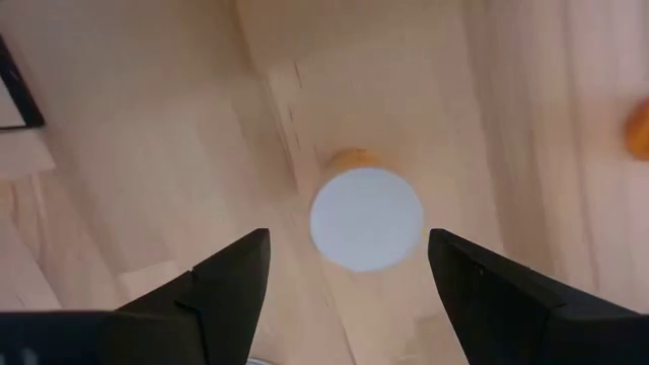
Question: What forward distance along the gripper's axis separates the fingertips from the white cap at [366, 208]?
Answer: 2.4 centimeters

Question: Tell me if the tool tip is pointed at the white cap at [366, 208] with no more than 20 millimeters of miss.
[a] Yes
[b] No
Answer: a

